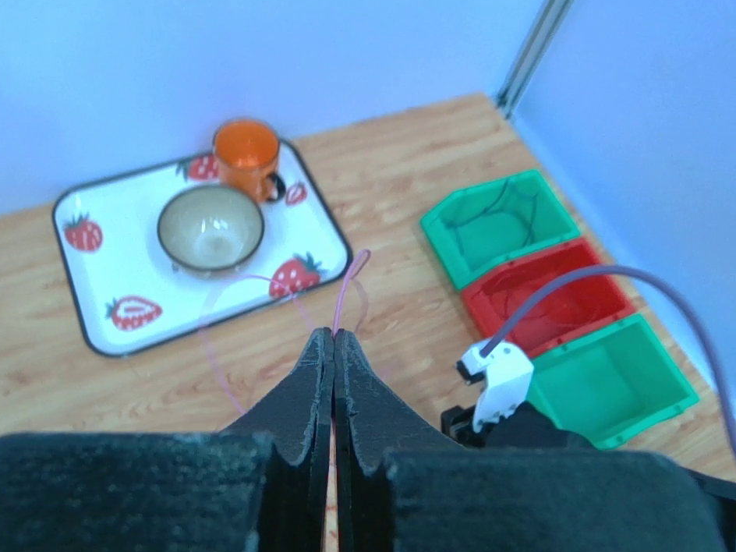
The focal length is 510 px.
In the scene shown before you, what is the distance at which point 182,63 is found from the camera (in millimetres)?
596

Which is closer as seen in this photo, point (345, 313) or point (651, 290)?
point (345, 313)

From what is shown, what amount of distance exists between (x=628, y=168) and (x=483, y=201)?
248mm

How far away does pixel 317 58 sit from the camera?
2.256 ft

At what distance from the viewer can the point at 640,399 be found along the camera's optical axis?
67.8 cm

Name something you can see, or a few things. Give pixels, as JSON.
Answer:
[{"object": "thin pink cable", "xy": [341, 305]}]

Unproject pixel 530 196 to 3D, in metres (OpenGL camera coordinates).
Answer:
(0.236, 0.116, -0.755)

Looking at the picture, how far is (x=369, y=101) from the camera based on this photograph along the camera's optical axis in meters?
0.813

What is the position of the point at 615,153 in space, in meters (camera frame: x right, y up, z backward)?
(0.384, 0.191, -0.810)

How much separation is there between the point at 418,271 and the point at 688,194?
390 mm

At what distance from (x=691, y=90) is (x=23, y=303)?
0.894 meters

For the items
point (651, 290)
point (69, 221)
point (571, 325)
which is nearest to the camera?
point (69, 221)

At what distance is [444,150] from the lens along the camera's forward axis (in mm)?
841

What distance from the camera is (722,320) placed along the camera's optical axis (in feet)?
2.437

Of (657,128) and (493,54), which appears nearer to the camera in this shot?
(657,128)

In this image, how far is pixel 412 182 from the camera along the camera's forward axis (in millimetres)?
798

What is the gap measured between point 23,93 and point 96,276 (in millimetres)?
226

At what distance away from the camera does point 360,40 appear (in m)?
0.696
